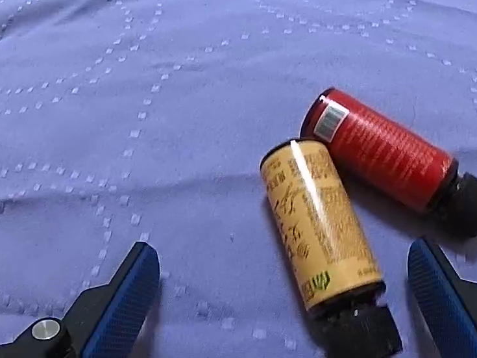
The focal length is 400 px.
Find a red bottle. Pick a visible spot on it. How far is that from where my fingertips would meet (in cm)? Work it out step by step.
Where the fingertips would meet: pixel (281, 248), depth ≈ 13.1 cm
Red bottle: pixel (378, 149), depth ≈ 12.5 cm
Forward = object depth - fingertip depth = 12.5 - 13.1 = -0.6 cm
Right of the fingertips ≈ 3.1 cm
Down from the fingertips ≈ -3.3 cm
Distance = sqrt(forward^2 + right^2 + down^2) = sqrt((-0.6)^2 + 3.1^2 + (-3.3)^2) = 4.6 cm
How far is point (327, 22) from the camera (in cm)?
19.6
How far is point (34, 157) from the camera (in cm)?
14.5
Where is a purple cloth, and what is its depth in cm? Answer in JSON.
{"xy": [83, 110], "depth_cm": 16.1}
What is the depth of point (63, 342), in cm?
6.6
